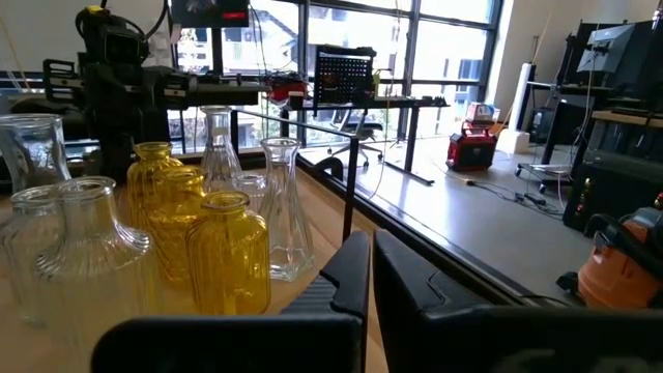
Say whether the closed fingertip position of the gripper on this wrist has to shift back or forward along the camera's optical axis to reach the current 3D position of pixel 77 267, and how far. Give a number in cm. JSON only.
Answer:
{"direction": "forward", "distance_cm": 7.4}

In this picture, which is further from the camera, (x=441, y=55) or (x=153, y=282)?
(x=441, y=55)

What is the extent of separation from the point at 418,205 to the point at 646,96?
85.29 inches

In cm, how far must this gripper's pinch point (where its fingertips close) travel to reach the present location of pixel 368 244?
1.5

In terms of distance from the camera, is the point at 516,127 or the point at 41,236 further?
the point at 516,127

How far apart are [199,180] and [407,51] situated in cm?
430.6

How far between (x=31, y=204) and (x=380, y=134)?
4105 millimetres

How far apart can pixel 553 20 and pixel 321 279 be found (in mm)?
5420

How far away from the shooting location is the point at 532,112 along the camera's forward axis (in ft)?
14.668

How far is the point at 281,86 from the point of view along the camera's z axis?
259.5 centimetres

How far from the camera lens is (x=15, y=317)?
0.259 metres

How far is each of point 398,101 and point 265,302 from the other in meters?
2.764

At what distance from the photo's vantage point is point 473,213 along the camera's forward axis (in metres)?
2.751

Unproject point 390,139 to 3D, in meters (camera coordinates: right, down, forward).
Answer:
(0.659, -0.598, 4.287)

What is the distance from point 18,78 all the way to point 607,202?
430.9 centimetres

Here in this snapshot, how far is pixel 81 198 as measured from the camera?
7.19 inches

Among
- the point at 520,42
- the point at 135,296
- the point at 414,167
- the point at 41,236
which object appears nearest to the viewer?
the point at 135,296

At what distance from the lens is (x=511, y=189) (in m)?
3.329

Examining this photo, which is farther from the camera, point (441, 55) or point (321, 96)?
point (441, 55)

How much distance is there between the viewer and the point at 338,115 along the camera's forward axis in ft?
12.014

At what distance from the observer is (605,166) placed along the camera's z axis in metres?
2.428

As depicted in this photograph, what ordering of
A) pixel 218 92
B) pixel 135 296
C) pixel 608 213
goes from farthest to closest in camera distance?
pixel 608 213 → pixel 218 92 → pixel 135 296

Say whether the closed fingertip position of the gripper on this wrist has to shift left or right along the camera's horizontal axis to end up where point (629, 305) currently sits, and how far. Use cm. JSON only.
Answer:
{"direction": "right", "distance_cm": 118.1}

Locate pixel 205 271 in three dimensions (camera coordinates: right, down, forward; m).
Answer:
(-0.099, 0.064, 0.251)

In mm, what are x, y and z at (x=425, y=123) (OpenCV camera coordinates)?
(1190, -855, 4603)

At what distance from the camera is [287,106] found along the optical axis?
251.8 centimetres

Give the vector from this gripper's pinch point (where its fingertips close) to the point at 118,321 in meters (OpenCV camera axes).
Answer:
(-0.144, 0.064, 0.093)
